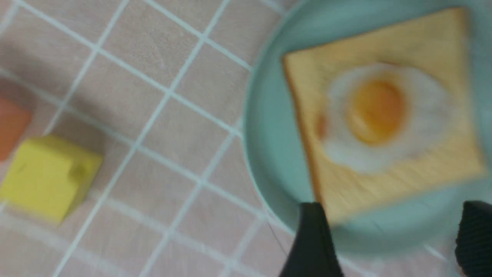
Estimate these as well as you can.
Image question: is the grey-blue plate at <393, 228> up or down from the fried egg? Down.
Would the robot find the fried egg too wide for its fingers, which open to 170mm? No.
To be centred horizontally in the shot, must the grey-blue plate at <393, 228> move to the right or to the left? Left.
